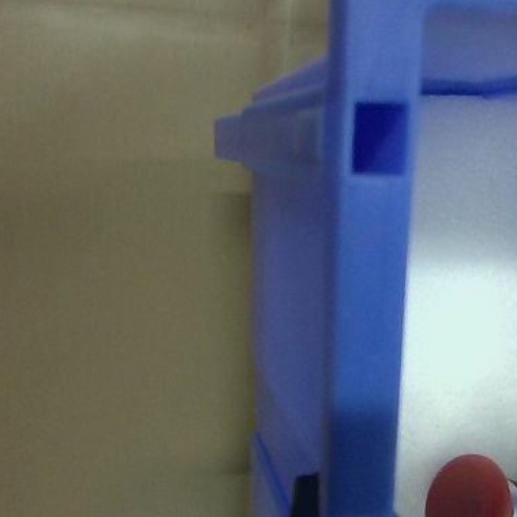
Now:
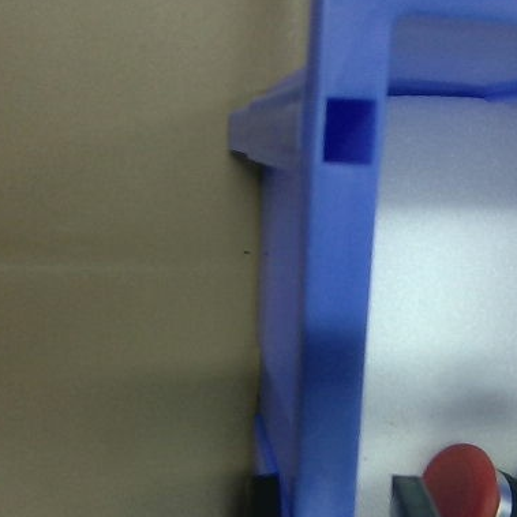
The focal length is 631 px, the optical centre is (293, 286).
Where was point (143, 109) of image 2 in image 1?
out of view
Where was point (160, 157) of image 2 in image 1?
out of view
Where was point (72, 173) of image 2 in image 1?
out of view
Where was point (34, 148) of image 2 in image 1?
out of view
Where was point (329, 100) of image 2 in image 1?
moved
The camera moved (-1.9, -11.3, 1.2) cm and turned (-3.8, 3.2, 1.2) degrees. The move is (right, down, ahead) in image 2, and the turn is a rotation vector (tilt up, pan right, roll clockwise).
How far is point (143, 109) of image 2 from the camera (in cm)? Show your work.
In image 1: out of view, so can't triangulate
Depth: about 22.1 cm
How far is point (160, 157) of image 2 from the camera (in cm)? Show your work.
In image 1: out of view, so can't triangulate
Depth: about 22.6 cm
